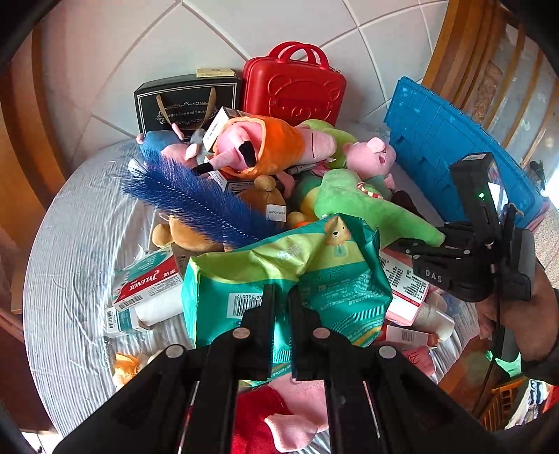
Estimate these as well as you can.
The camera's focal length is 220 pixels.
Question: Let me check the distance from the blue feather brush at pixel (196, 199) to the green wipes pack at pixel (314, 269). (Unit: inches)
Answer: 6.5 inches

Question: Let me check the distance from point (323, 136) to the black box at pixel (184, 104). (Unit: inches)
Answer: 14.8 inches

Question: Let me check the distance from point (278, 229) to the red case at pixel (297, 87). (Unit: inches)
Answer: 17.2 inches

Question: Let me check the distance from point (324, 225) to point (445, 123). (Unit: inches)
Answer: 22.6 inches

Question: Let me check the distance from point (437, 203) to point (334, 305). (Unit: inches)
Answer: 23.9 inches

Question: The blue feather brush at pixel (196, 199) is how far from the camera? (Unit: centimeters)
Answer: 22.6 centimeters

